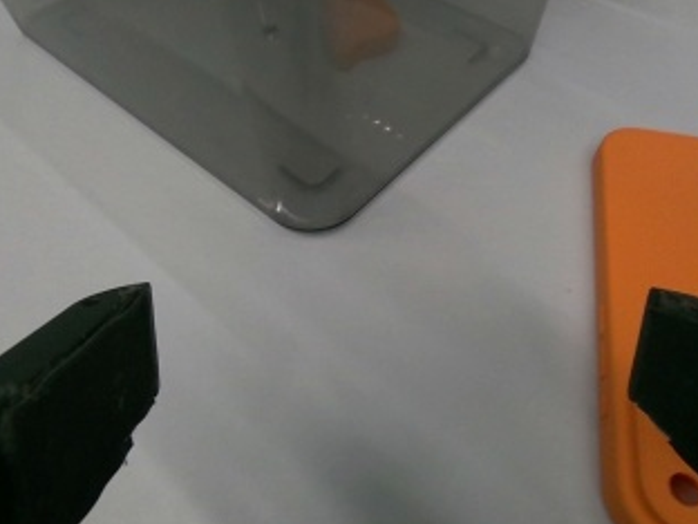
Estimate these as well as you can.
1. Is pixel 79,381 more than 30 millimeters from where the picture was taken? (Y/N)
Y
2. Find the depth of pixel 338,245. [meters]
about 0.18 meters
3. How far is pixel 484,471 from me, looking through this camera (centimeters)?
about 14 centimeters
